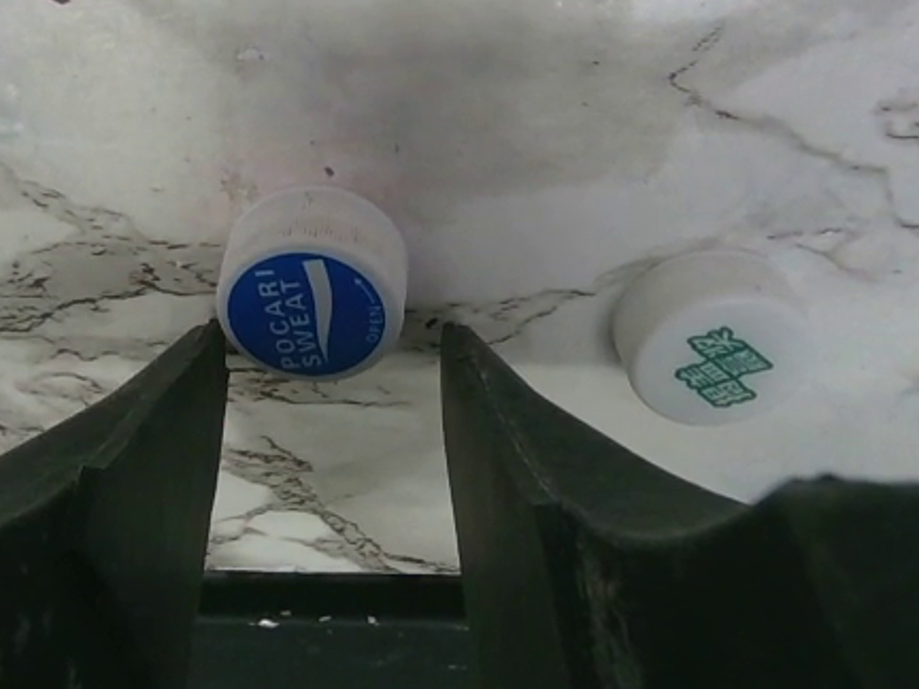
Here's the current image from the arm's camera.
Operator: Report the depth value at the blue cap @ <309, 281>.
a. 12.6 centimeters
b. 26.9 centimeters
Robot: a
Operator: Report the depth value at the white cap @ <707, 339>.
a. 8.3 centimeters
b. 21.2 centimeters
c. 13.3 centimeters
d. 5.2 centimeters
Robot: c
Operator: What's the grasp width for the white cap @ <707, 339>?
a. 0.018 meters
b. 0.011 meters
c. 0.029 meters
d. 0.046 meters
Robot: c
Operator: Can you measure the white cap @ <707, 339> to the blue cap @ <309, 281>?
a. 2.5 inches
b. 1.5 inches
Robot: a
